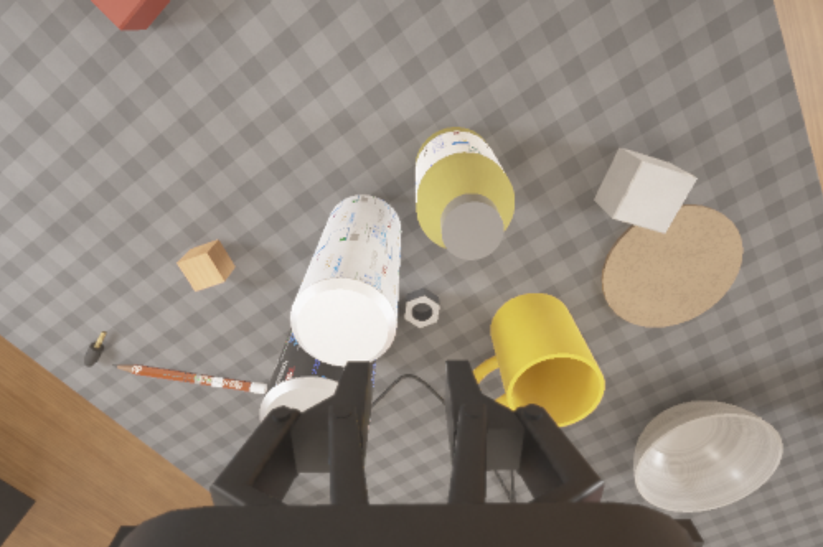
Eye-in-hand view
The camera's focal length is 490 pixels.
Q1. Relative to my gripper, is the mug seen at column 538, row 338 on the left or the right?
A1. right

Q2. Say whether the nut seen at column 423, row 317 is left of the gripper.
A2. no

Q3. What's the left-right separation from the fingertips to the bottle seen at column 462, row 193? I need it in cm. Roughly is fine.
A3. right: 3 cm

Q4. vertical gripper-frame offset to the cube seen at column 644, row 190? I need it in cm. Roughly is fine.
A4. up: 1 cm

